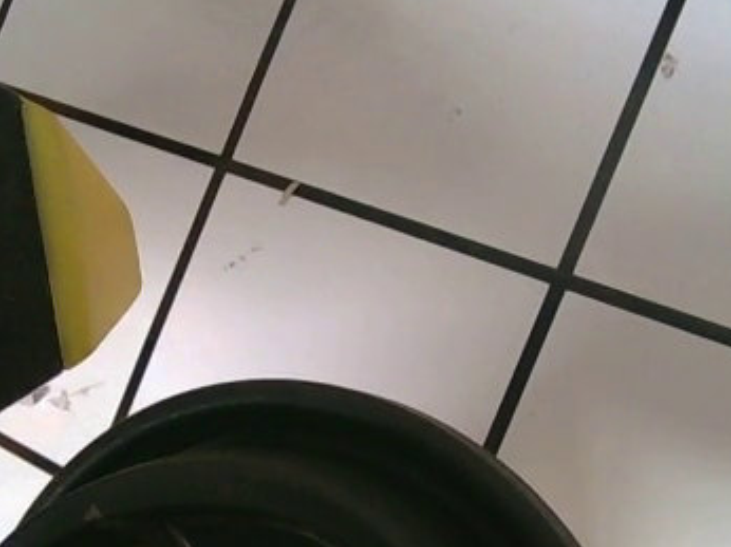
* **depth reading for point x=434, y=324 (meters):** 0.210
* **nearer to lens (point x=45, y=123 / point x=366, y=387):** point x=45, y=123
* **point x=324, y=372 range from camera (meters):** 0.216
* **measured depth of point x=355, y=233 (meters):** 0.222
